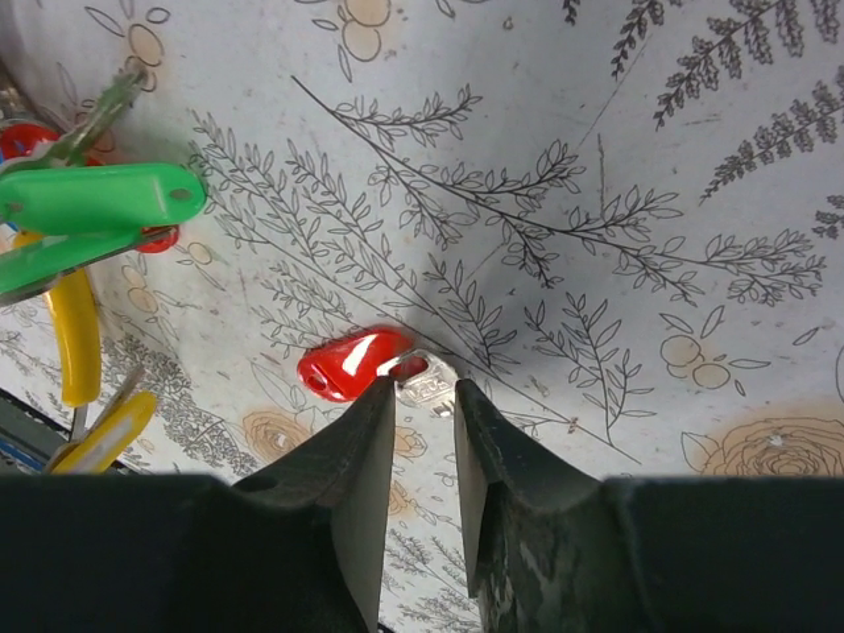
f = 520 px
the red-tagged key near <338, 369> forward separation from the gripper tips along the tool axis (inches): 0.5
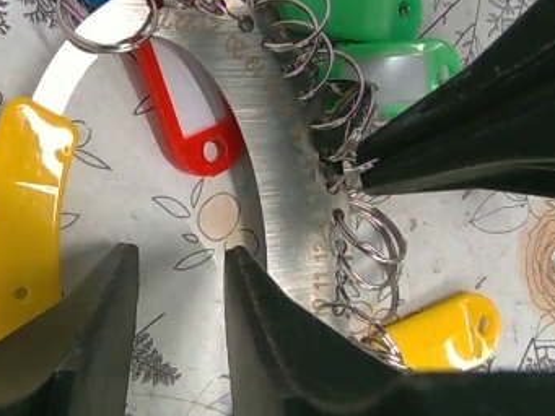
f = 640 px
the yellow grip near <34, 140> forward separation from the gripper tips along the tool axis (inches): 0.5
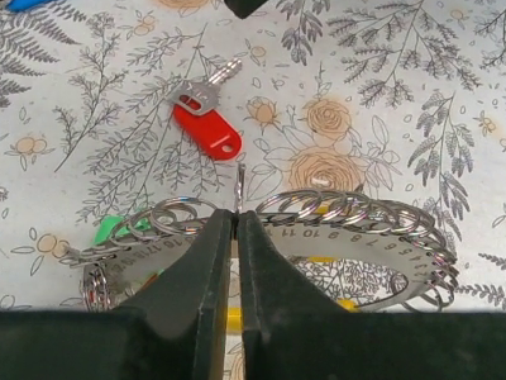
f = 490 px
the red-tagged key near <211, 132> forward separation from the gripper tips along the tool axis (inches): 4.1
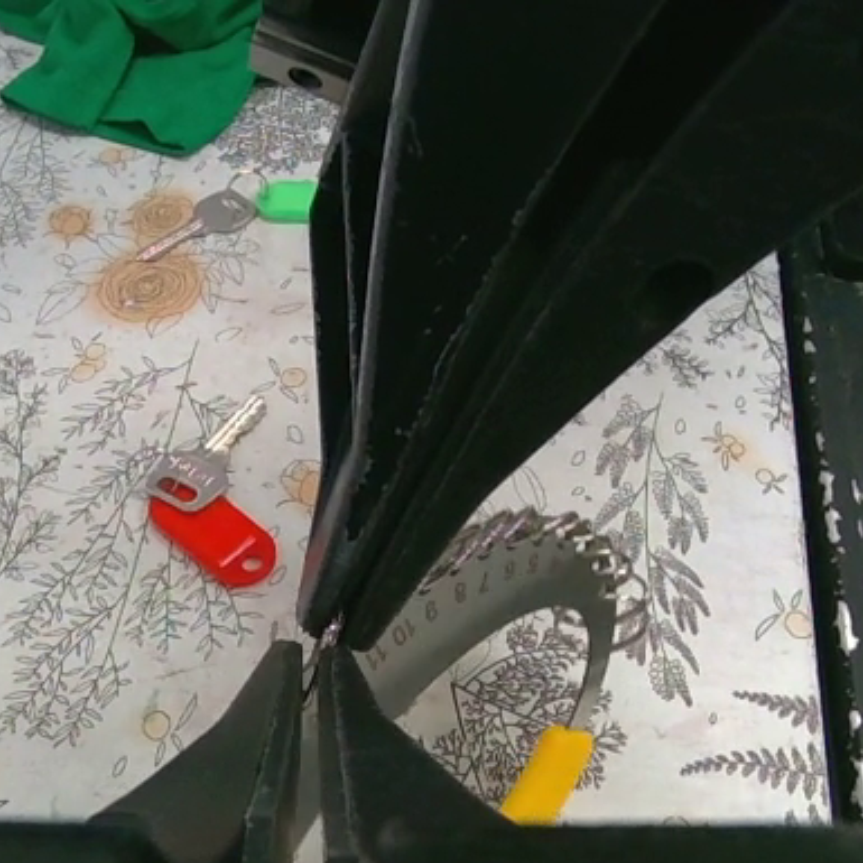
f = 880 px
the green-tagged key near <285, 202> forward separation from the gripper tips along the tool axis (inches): 9.9
